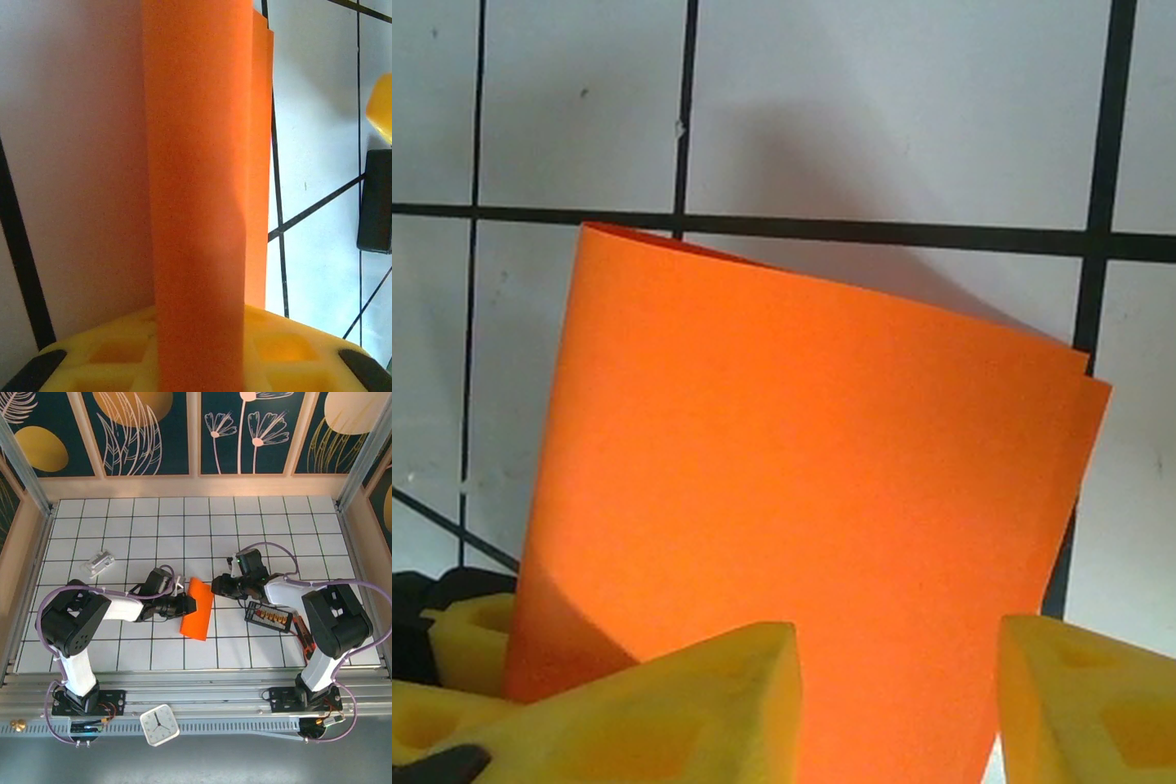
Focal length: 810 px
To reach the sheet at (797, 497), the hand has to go left.
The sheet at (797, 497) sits 5 inches from the camera.
